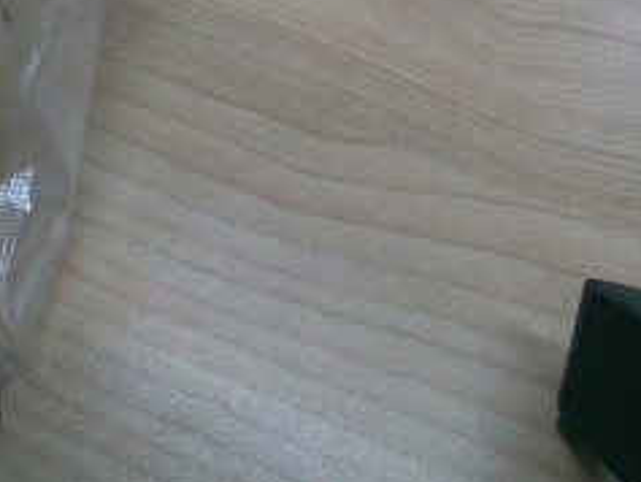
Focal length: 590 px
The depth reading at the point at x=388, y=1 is 0.148 metres.
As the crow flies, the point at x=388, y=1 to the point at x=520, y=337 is 0.085 metres.
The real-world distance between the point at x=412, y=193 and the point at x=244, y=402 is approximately 0.054 metres.
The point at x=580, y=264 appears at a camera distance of 0.122 metres.
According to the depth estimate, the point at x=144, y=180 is 0.118 metres from the camera.
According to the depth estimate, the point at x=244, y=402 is 0.101 metres from the camera.
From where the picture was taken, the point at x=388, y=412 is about 0.104 metres away.
